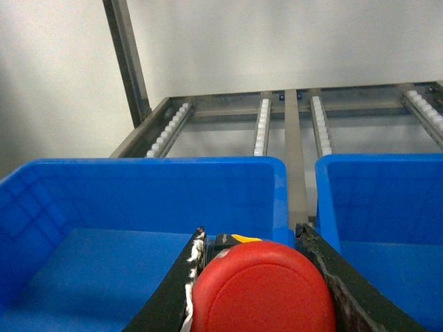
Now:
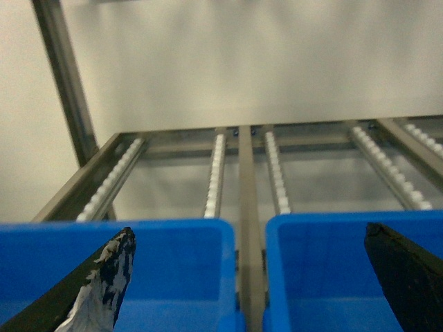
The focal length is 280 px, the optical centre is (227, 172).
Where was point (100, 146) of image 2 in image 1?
[152, 109]
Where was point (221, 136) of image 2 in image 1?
[266, 100]
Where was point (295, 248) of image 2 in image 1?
[343, 188]
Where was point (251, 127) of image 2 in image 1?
[297, 91]
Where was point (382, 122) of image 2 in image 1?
[441, 84]
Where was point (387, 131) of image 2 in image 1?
out of view
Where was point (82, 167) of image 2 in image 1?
[136, 127]
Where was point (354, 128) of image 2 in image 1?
[409, 92]
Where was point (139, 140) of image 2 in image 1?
[187, 104]
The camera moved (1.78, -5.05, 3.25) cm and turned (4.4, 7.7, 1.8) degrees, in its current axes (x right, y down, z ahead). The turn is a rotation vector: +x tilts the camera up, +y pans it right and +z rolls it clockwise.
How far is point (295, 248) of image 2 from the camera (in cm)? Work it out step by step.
Same point in image 1: (343, 188)
Lens distortion: small
Without the rotation = (343, 188) rotated by (-4.4, -7.7, -1.8) degrees = (302, 206)
Shift in y = 206 - 248 = -42 px
Pixels from centre = 206 - 172 = 34 px
Depth = (focal length × move down - pixels from centre × move ahead) / shift = (280 × (-5.05) - 34 × 3.25) / (-42) = (-1414 - 110.5) / (-42) = -1524.5 / (-42) = 36.3 cm
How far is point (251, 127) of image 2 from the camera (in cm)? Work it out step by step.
Same point in image 1: (297, 91)
Lens distortion: small
Without the rotation = (297, 91) rotated by (-4.4, -7.7, -1.8) degrees = (255, 114)
Shift in y = 114 - 127 = -13 px
Pixels from centre = 114 - 172 = -58 px
Depth = (focal length × move down - pixels from centre × move ahead) / shift = (280 × (-5.05) - (-58) × 3.25) / (-13) = (-1414 - (-188.5)) / (-13) = -1225.5 / (-13) = 94.3 cm
